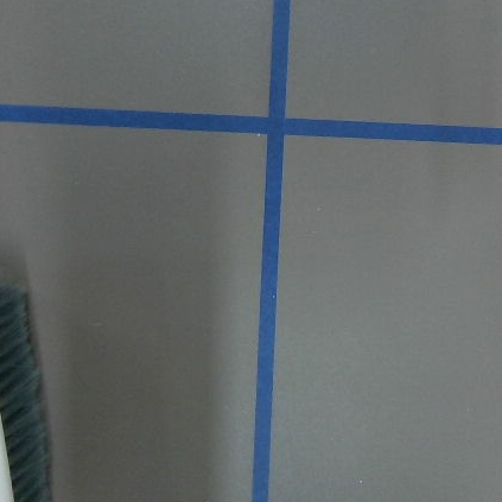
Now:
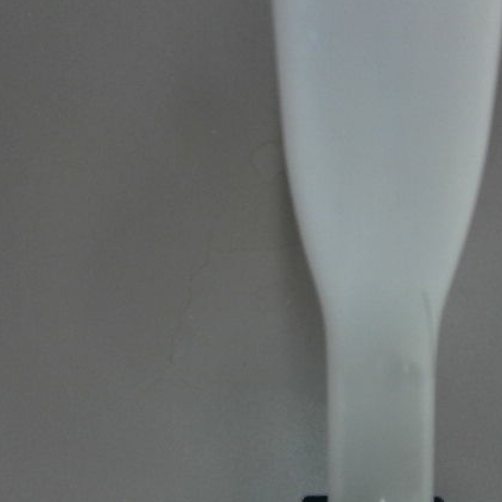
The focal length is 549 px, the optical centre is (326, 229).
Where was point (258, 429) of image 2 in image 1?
out of view
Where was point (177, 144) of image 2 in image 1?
out of view
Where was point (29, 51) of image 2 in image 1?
out of view
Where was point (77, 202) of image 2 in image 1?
out of view
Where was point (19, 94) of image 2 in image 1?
out of view
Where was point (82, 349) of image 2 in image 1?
out of view
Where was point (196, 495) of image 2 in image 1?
out of view
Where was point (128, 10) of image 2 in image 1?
out of view
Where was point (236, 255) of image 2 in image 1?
out of view
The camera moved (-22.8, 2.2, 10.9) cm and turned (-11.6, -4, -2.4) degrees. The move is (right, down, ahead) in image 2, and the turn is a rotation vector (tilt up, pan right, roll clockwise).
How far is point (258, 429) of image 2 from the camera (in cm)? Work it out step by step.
Match in image 1: out of view, so can't triangulate
Depth ≈ 28.0 cm
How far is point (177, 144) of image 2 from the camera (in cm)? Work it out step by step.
Match in image 1: out of view, so can't triangulate
Depth ≈ 24.5 cm
